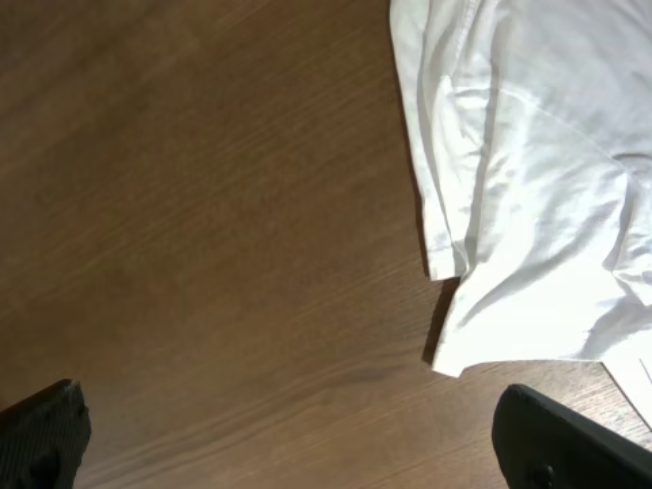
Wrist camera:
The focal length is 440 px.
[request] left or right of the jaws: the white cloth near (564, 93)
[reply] right
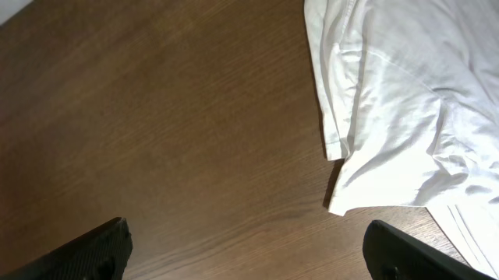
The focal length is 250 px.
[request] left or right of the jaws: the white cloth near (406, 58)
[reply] right
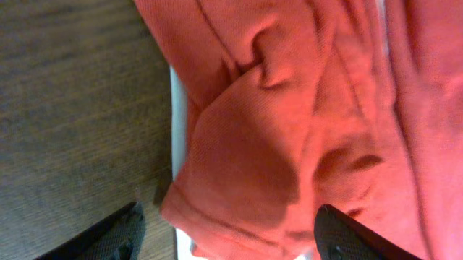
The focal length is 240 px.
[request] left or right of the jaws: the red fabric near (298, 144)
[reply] right
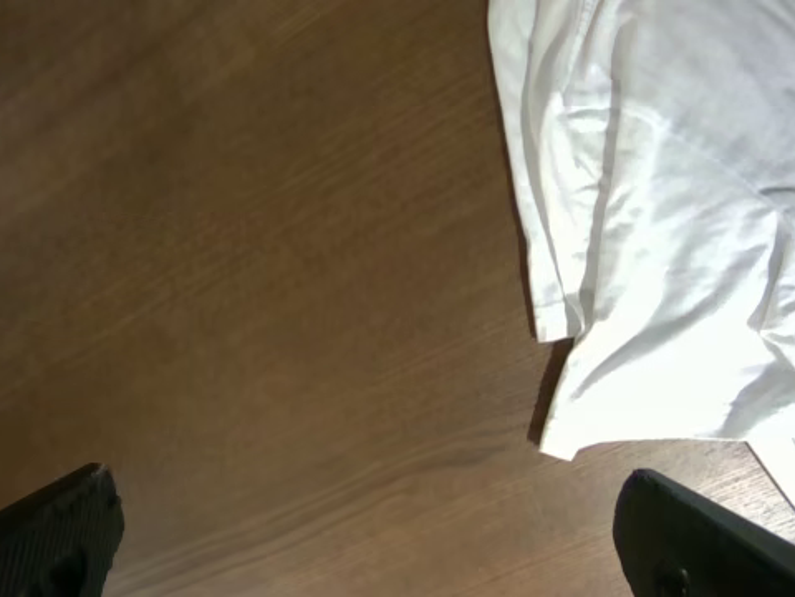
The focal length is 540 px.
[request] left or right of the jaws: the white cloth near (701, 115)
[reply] right
